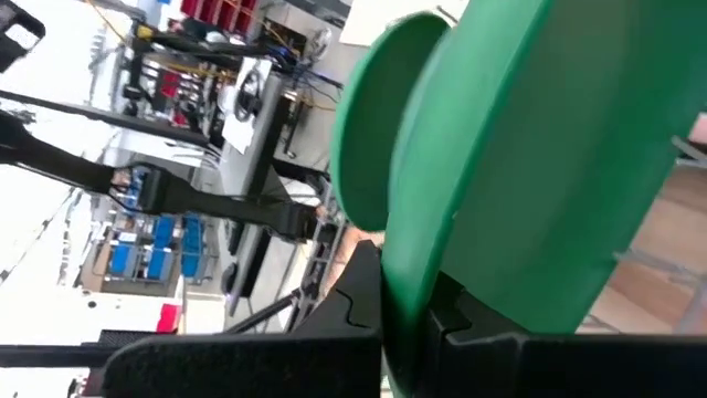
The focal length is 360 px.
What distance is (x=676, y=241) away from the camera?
30.0 centimetres

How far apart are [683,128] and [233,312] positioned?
1222 millimetres

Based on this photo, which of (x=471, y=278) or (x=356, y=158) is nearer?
(x=471, y=278)

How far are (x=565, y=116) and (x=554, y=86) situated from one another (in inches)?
0.75

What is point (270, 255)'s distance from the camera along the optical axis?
127.0 centimetres

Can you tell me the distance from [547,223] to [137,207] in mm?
617

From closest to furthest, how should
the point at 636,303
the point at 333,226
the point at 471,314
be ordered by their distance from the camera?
the point at 471,314 < the point at 636,303 < the point at 333,226

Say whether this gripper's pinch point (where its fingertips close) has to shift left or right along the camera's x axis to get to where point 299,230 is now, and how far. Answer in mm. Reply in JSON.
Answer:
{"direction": "left", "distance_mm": 134}

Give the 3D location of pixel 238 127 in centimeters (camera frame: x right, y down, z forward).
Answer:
(-39.4, -24.6, 118.4)

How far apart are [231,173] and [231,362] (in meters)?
1.26

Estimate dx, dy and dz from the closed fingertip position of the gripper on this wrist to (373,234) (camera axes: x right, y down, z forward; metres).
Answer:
(0.023, 0.047, 0.597)

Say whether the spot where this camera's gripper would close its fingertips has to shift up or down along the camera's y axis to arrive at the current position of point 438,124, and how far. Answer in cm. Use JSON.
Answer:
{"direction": "up", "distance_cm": 3.4}

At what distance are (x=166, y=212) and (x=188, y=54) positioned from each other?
88.0 cm

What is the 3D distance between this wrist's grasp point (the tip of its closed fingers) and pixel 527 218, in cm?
8.8

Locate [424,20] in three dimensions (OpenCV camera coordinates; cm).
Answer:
(6.8, -18.1, 35.5)

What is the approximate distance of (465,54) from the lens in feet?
0.22

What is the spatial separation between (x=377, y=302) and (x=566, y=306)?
0.16 meters

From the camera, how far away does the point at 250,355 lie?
0.04m

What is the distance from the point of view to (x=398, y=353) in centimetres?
8.1

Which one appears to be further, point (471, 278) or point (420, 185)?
point (471, 278)

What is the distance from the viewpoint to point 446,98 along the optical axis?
70 mm

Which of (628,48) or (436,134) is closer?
(436,134)

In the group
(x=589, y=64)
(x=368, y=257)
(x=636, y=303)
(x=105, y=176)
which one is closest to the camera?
(x=368, y=257)

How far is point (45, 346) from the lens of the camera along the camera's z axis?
67.7 centimetres

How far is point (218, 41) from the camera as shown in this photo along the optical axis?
1.25 metres

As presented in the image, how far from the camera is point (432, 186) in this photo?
0.07 metres

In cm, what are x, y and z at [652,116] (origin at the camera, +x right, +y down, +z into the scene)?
(14.2, -4.1, 16.9)
